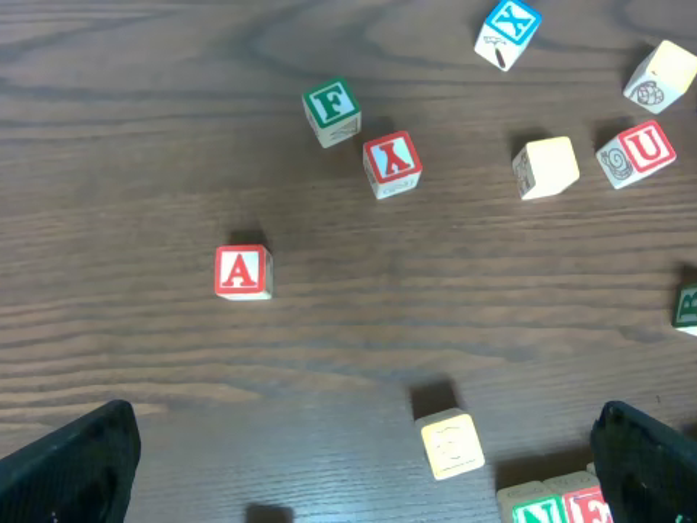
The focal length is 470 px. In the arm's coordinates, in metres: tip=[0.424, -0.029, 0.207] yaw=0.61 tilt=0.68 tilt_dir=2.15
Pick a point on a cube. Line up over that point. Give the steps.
Cube: pixel (244, 272)
Where the gripper would land: (350, 387)
Gap right in the image ≈ -0.066 m
Gap up in the image ≈ 0.068 m
Image right, in the arm's axes = (cos(yaw), sin(yaw)) = (cos(0.61), sin(0.61)) = (0.820, 0.573)
Image up, in the arm's axes = (-sin(yaw), cos(yaw)) = (-0.573, 0.820)
Move = gap right × image right + gap up × image up = -0.066 × (0.820, 0.573) + 0.068 × (-0.573, 0.820) = (-0.093, 0.018) m
New position = tip + move = (0.424, -0.029) + (-0.093, 0.018) = (0.331, -0.011) m
Length of the move = √((-0.093)² + 0.018²) = 0.095 m
Lined up before moving (within 0.02 m)? 0.095 ≥ 0.02, so no
